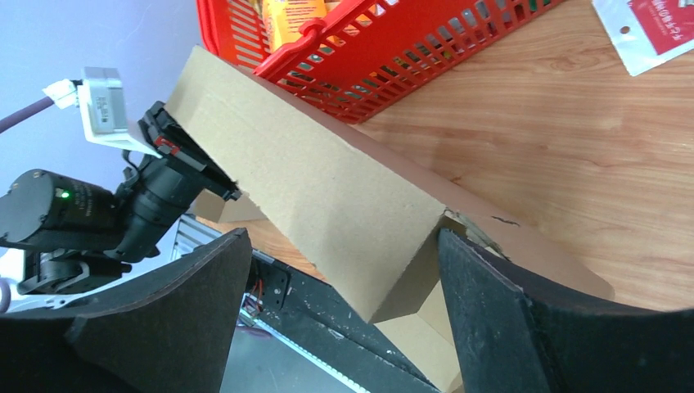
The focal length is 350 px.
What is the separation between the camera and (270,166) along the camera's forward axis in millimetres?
208

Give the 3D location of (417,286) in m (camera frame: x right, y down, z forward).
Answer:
(0.035, 0.044, 0.167)

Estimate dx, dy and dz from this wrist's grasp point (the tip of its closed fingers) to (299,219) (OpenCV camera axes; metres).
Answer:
(-0.018, -0.005, 0.038)

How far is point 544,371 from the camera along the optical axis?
2.67 inches

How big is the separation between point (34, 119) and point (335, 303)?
61.9 cm

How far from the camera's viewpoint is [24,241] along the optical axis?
259 mm

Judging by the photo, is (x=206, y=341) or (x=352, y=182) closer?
(x=206, y=341)

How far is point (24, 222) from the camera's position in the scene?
0.840ft

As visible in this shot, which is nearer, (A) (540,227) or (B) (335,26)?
(B) (335,26)

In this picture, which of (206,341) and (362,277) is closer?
(206,341)

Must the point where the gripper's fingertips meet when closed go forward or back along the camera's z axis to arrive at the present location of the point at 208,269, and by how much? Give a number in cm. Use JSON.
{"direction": "back", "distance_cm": 4.5}

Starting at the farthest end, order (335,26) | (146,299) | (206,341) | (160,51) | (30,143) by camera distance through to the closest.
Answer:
(160,51)
(30,143)
(335,26)
(206,341)
(146,299)

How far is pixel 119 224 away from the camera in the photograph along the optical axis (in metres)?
0.319

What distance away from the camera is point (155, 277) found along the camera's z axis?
0.300 feet

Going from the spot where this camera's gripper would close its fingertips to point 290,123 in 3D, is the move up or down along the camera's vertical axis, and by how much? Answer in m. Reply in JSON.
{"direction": "up", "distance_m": 0.060}

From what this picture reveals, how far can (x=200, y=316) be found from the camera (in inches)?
3.85

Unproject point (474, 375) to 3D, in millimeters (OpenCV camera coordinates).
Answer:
(40, 55, 105)

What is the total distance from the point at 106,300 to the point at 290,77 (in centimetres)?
34.4

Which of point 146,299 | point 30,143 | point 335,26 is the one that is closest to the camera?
point 146,299

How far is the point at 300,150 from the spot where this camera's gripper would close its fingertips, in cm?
6.6

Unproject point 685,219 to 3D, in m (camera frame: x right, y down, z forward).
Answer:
(0.324, 0.023, 0.329)

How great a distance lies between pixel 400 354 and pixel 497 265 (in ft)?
1.433

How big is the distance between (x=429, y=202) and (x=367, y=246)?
3.5 cm

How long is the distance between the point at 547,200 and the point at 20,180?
0.499 metres

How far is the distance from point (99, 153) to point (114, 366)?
0.789 metres

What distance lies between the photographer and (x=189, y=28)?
78.4 cm

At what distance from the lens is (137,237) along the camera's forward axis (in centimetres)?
33.1
